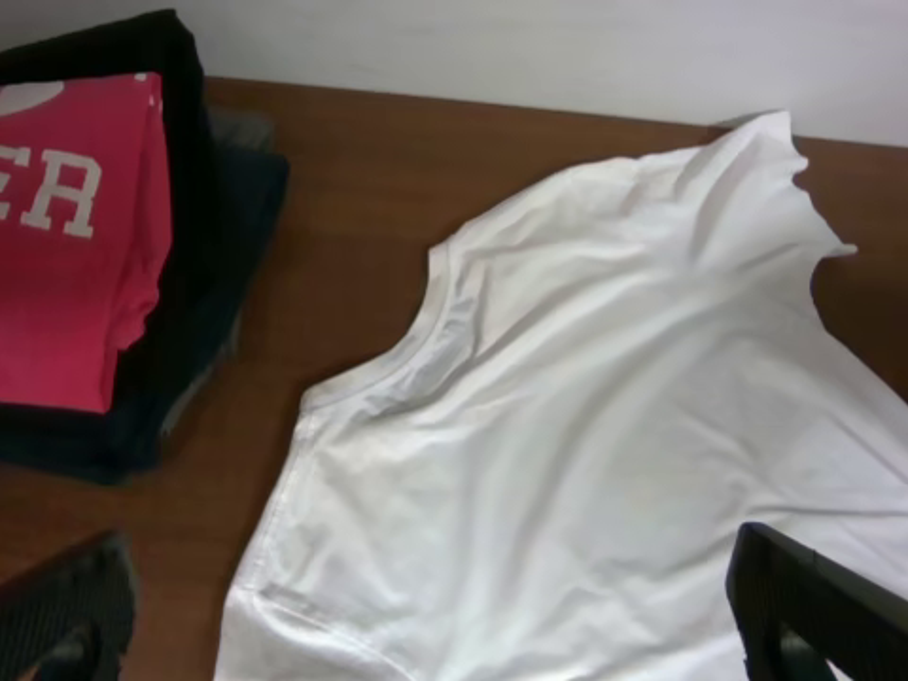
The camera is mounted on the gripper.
distance, fingertips to the T-shirt at (0, 182) = 40 cm.
fingertip-to-white cloth at (617, 403) distance = 38 cm.
